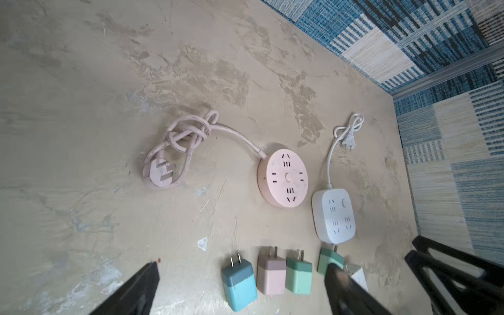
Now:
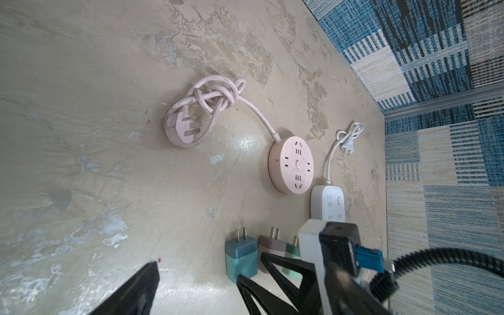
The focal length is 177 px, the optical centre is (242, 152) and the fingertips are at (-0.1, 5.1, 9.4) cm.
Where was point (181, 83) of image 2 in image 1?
[156, 129]
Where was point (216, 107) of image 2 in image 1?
[189, 145]
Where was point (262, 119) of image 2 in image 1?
[243, 140]
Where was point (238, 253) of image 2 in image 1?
[233, 281]
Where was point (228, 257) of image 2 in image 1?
[225, 285]
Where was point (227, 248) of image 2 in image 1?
[223, 276]
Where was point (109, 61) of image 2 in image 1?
[87, 129]
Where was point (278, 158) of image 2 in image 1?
[264, 176]
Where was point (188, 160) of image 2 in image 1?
[172, 199]
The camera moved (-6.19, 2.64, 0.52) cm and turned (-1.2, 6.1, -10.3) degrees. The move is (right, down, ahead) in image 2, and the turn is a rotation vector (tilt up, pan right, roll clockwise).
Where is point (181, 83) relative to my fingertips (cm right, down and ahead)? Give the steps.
Same point in image 1: (156, 129)
Lens distortion: small
Corrected for the turn = (156, 129) rotated by (1.2, -6.1, 10.3) degrees = (137, 106)
Shift in x = 137 - 181 = -44 px
Pixels from centre = 137 - 242 = -105 px
Depth = (focal length * move right - pixels from centre * move ahead) / shift = (177 * (-6.19) - (-105) * 0.52) / (-44) = (-1095.63 - (-54.6)) / (-44) = -1041.03 / (-44) = 23.7 cm
Right of the camera ~ -8.1 cm
Down from the camera ~ -8.6 cm
Offset = (right, down, depth) - fingertips = (-8.1, -8.6, 23.7) - (-0.1, 5.1, 9.4) = (-8.0, -13.7, 14.3) cm
Would closing now pinch that exact spot? no
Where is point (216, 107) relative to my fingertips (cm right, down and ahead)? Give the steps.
Same point in image 1: (189, 145)
Lens distortion: small
Corrected for the turn = (189, 145) rotated by (1.2, -6.1, 10.3) degrees = (170, 129)
Shift in x = 170 - 216 = -46 px
Pixels from centre = 170 - 242 = -72 px
Depth = (focal length * move right - pixels from centre * move ahead) / shift = (177 * (-6.19) - (-72) * 0.52) / (-46) = (-1095.63 - (-37.44)) / (-46) = -1058.19 / (-46) = 23.0 cm
Right of the camera ~ -3.4 cm
Down from the camera ~ -5.4 cm
Offset = (right, down, depth) - fingertips = (-3.4, -5.4, 23.0) - (-0.1, 5.1, 9.4) = (-3.3, -10.5, 13.6) cm
Would closing now pinch that exact spot? no
